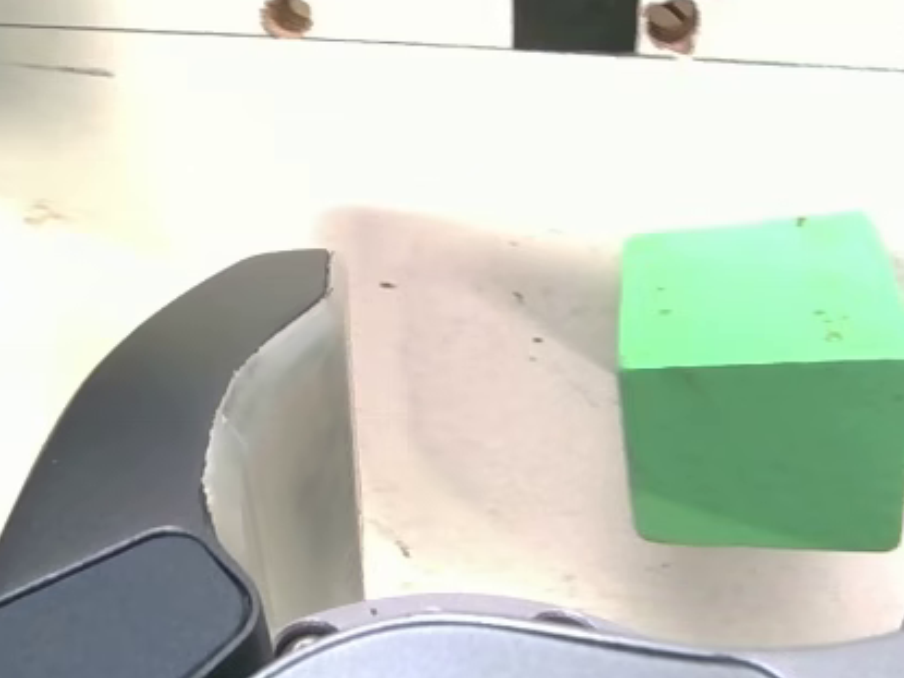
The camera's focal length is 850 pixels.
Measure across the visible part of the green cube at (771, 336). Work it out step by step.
Actual size: about 5.5 cm
Edges: (771, 221), (771, 546)
Size in pixels = 546 - 221 = 325 px
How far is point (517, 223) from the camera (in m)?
0.163
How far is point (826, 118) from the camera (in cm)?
13.5
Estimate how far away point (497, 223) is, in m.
0.164
